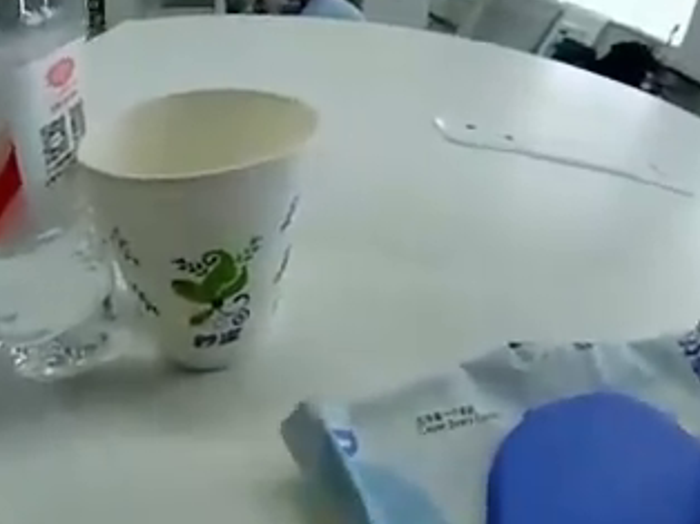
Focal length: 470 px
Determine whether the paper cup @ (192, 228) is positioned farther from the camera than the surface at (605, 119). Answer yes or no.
No.
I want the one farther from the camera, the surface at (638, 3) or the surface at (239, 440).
The surface at (638, 3).
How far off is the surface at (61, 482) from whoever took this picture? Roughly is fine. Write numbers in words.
Five inches.
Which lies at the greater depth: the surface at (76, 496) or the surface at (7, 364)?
The surface at (7, 364).
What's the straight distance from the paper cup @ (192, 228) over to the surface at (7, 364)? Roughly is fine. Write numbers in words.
Four inches.
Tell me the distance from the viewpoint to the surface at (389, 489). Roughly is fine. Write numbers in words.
Five inches.
